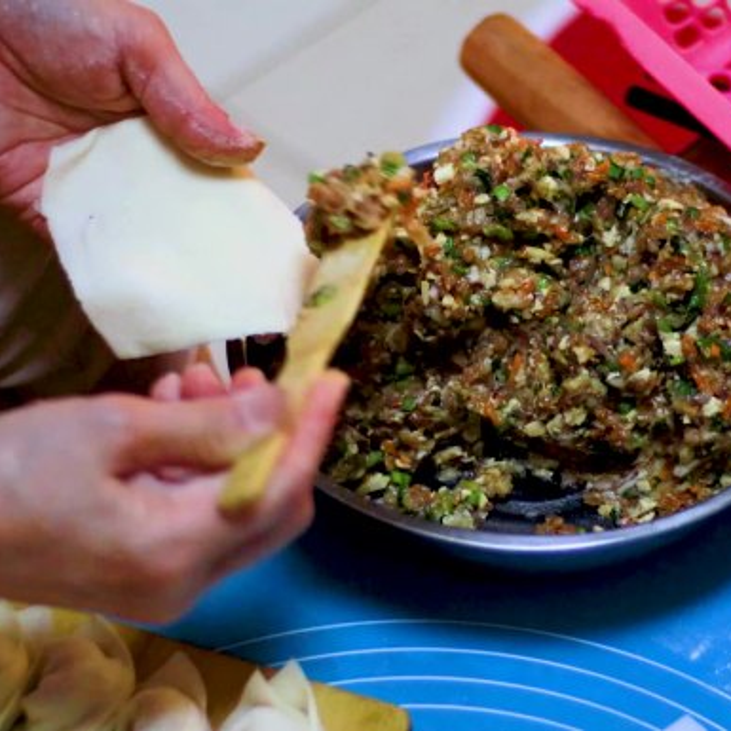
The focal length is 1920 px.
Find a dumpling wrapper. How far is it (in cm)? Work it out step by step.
Location: (169, 243)
Endpoints: (44, 177), (299, 310)
Apparent size = √((299 - 44)² + (310 - 177)²) = 288 px
Physical size ≈ 10.5 cm
Depth = focal length · physical size / apparent size = 1920 · 10.5 / 288 = 70.0 cm
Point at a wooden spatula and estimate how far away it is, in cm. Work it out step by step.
Location: (310, 352)
Endpoints: (234, 511), (390, 219)
Apparent size = √((390 - 234)² + (511 - 219)²) = 331 px
Physical size ≈ 11.1 cm
Depth = focal length · physical size / apparent size = 1920 · 11.1 / 331 = 64.4 cm
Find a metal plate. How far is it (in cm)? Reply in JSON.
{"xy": [657, 532], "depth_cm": 73.7}
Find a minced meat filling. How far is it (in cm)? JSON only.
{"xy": [566, 340], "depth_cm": 77.8}
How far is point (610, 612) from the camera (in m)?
0.798
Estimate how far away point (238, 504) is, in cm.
58.0
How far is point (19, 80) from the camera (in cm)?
77.6
